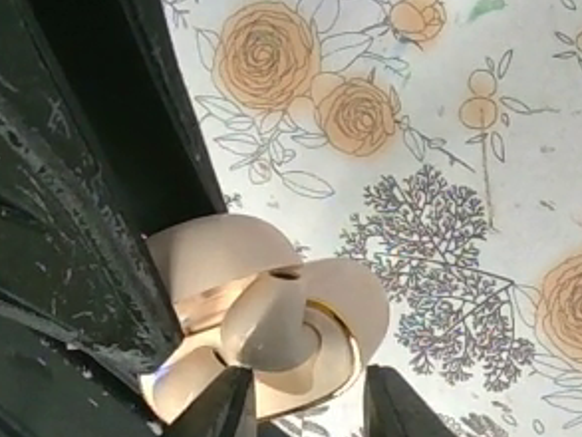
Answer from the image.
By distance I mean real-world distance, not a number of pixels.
how far is it the point at (155,48) to the point at (340,386)
approx 6.7 centimetres
Check whether the distance from the camera to the point at (259,239) exceeds 37 centimetres. Return a boolean.
false
how far the point at (436,267) from the point at (281,352)
approx 16.6 centimetres
Please report the distance between the lens and the point at (579,38).
About 28.4 centimetres from the camera.
Compute the depth of the point at (436,267) in camera coordinates.
That's 30.5 centimetres.
Where along the depth axis is the point at (281,352), counting from the camera?
It's about 14.8 centimetres away.
Which one is farther, camera-wise: the point at (102,400) or the point at (155,48)?
The more distant is the point at (102,400).
